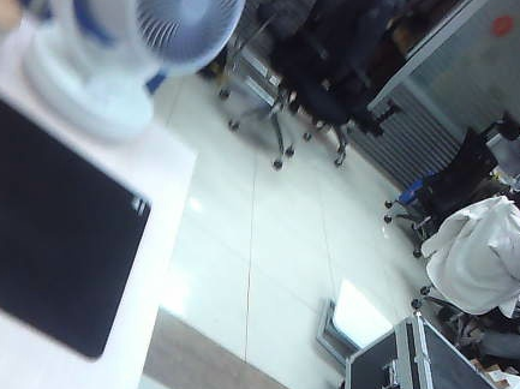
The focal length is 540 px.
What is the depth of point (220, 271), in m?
2.29
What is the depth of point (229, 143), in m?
3.23
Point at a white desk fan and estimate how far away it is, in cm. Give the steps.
Pixel: (153, 15)
Opposite edges: (29, 50), (219, 50)
Size in the image = 219 - 29 = 190 px
Actual size ≈ 26.8 cm
Depth = focal length · actual size / size in the image = 540 · 26.8 / 190 = 76.2 cm
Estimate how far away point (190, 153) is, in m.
1.02
